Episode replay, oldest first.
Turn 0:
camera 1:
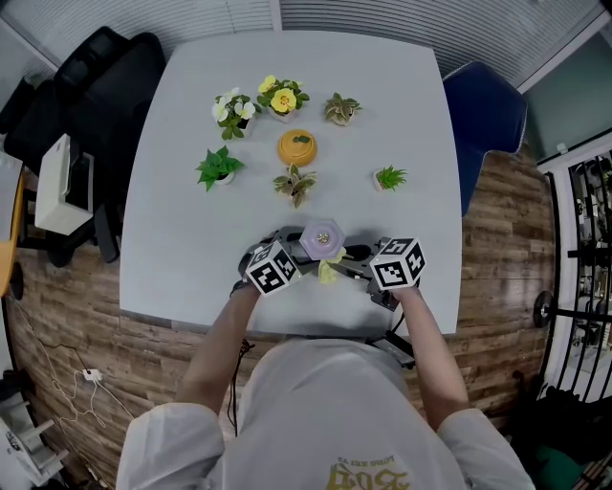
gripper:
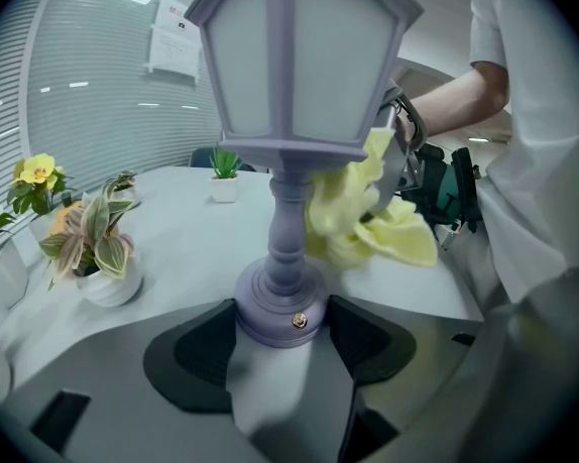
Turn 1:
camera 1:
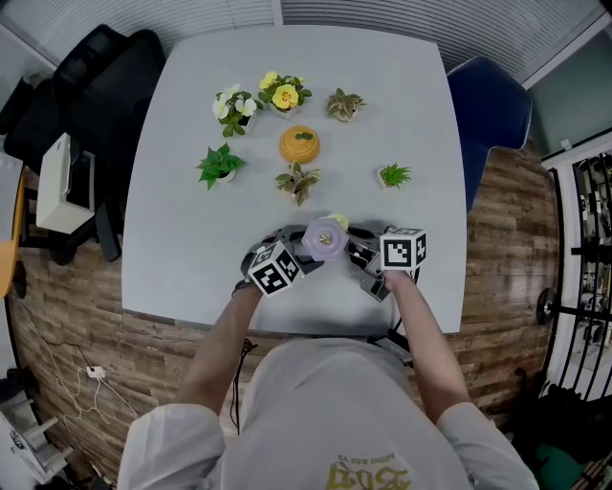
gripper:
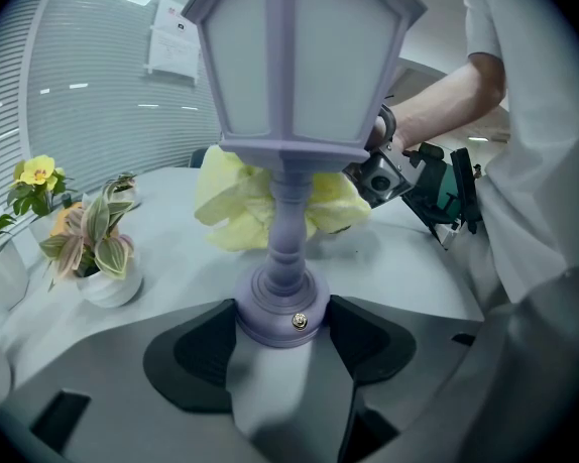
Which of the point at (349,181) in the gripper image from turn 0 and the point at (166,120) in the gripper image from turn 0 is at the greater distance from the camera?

point at (166,120) in the gripper image from turn 0

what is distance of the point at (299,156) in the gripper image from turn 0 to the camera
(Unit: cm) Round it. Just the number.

5

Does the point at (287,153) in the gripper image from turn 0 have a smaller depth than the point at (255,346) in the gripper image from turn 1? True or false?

true

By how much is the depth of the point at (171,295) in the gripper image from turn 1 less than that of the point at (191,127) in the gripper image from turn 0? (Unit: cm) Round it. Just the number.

59

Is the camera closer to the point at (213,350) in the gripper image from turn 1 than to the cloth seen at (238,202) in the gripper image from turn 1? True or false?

true

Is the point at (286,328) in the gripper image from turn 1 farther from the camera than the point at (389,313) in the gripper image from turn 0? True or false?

false

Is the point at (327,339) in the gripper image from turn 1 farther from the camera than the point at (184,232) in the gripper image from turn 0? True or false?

false

